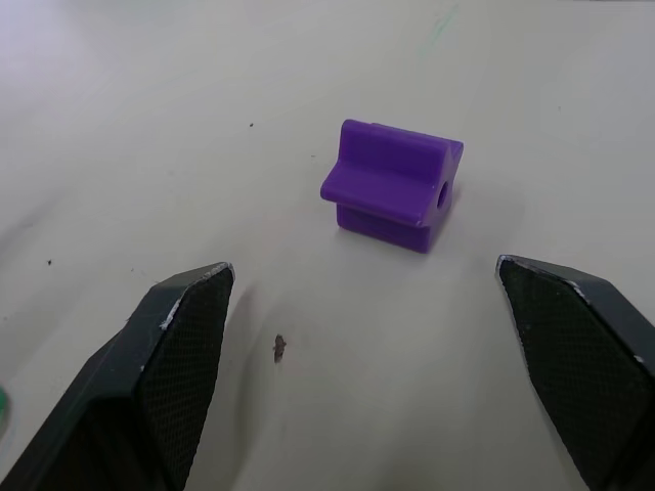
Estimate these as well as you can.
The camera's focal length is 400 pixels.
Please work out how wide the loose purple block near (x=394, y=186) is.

3.5 cm

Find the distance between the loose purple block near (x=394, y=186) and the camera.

10.2 cm

